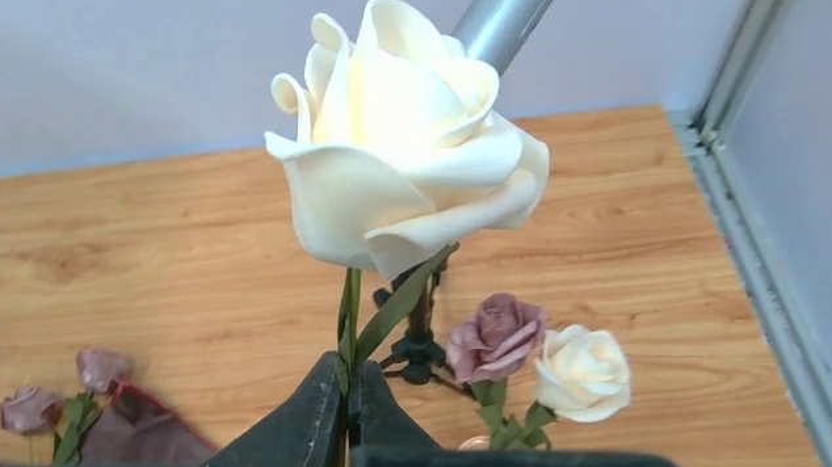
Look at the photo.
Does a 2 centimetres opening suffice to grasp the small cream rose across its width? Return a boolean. false
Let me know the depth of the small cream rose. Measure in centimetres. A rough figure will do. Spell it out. twenty-five centimetres
